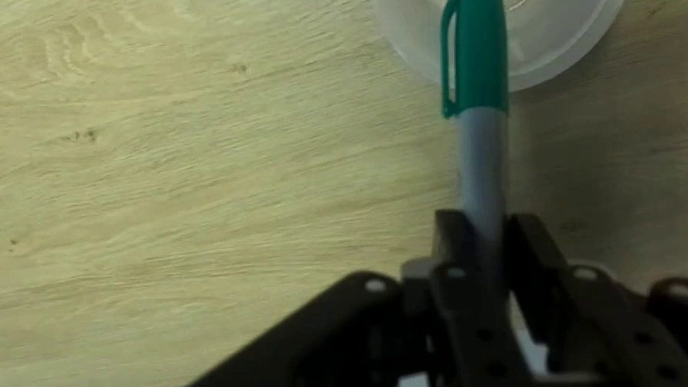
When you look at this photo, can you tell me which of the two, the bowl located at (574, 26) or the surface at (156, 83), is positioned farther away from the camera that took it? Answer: the surface at (156, 83)
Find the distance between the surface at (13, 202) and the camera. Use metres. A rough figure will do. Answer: 0.46 metres
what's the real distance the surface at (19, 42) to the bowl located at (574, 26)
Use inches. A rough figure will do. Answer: 14 inches
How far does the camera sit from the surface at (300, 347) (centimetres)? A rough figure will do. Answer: 10 centimetres
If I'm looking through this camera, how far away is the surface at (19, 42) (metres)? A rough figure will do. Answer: 0.38 metres
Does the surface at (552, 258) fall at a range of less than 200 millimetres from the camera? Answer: yes
